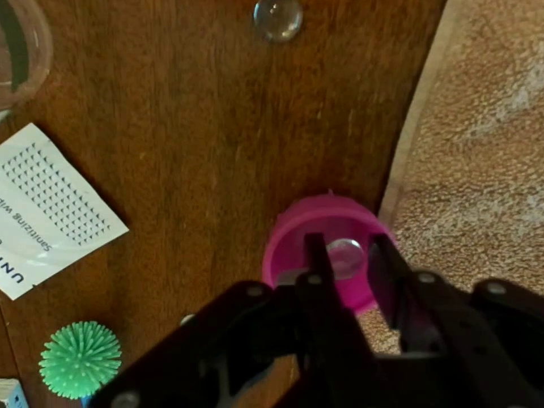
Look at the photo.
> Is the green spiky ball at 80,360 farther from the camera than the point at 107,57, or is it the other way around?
The green spiky ball at 80,360.
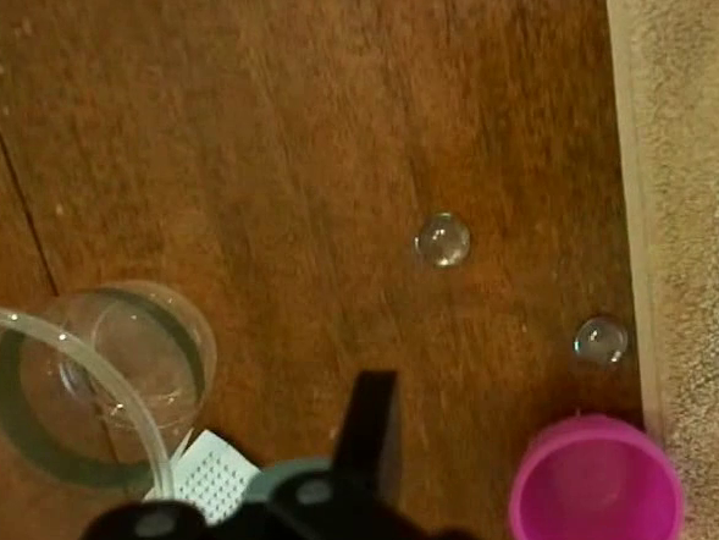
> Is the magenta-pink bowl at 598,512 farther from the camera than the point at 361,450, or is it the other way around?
The magenta-pink bowl at 598,512.
